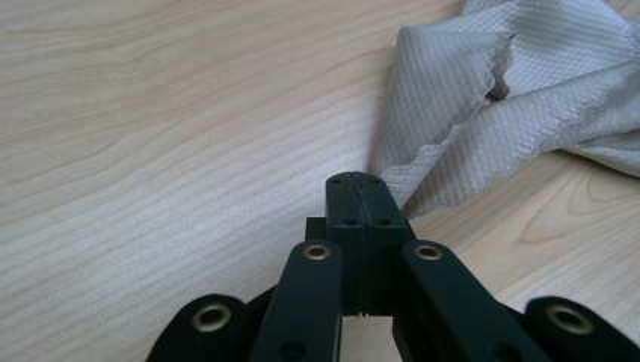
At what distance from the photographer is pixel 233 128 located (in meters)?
0.160

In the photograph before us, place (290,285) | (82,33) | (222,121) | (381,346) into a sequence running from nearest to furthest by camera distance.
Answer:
1. (290,285)
2. (381,346)
3. (222,121)
4. (82,33)

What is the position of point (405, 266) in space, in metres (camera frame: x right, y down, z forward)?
(0.018, 0.018, 0.070)

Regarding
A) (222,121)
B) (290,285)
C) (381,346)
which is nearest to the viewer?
(290,285)

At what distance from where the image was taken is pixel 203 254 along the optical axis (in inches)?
5.16

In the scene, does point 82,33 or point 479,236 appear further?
point 82,33

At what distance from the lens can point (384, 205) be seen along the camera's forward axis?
90 millimetres

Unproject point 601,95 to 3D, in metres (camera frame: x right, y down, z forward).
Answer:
(0.123, -0.037, 0.142)

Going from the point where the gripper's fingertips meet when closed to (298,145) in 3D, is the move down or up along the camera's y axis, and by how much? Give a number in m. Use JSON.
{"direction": "up", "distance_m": 0.025}

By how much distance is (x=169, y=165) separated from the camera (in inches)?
5.84

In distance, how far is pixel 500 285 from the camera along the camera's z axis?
0.437 ft

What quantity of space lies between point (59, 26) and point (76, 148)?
88 millimetres

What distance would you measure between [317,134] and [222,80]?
6.0cm

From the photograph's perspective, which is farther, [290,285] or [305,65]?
[305,65]

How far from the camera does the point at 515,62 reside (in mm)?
185

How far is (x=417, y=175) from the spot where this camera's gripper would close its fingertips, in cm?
3.2

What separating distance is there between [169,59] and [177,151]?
6.1 centimetres

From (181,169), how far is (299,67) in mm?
84

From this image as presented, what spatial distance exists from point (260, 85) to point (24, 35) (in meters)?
0.133

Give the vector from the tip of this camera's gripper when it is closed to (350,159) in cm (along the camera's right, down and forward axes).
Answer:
(0.5, -1.8, 4.3)

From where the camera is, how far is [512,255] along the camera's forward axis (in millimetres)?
139

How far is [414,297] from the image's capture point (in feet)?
0.213

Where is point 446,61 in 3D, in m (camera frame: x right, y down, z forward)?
(0.056, -0.054, 0.146)

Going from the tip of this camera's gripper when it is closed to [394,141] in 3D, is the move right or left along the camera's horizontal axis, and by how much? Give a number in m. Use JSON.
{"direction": "right", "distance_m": 0.022}

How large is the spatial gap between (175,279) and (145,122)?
79 mm

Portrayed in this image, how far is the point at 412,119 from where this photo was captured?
5.62 inches
